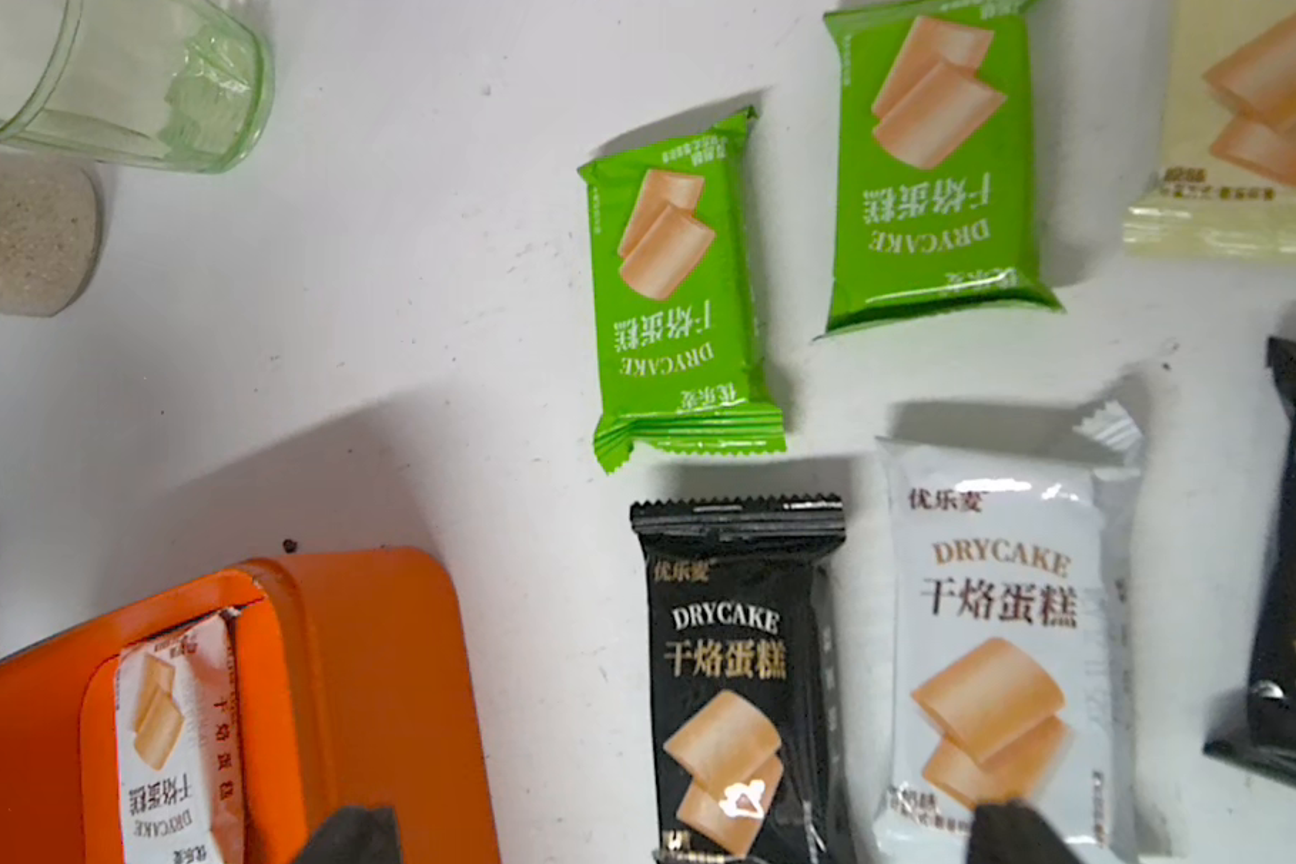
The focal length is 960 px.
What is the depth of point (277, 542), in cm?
32.0
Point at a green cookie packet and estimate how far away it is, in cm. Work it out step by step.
Location: (673, 294)
Opposite edges: (662, 142), (689, 452)
Apparent span = sqrt((689 - 662)^2 + (452 - 142)^2) = 311 px
True span: about 7.5 cm
Depth = focal length * true span / apparent span = 960 * 7.5 / 311 = 23.2 cm
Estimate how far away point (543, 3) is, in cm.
29.8
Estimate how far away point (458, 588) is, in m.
0.281
